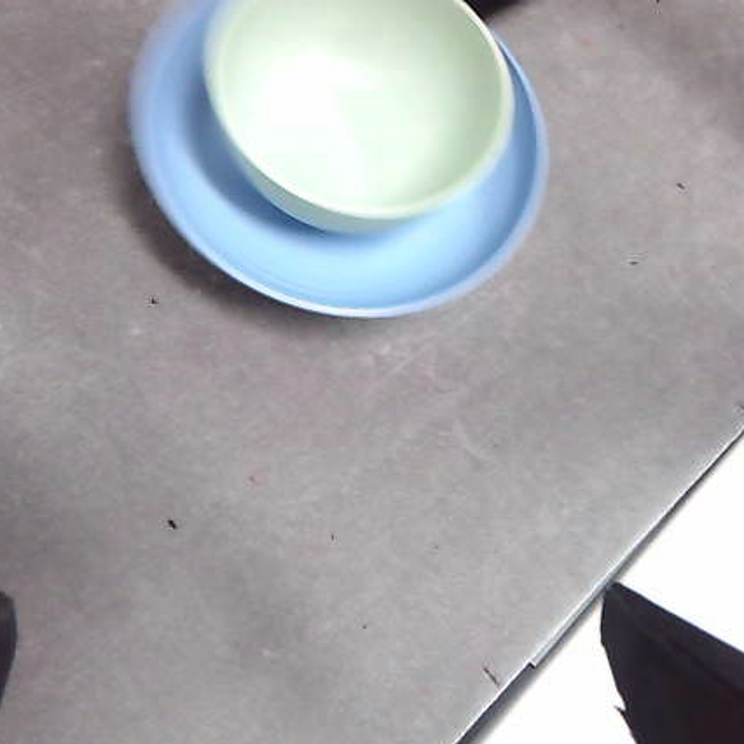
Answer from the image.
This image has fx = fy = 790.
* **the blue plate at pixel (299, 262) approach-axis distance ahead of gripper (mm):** 330
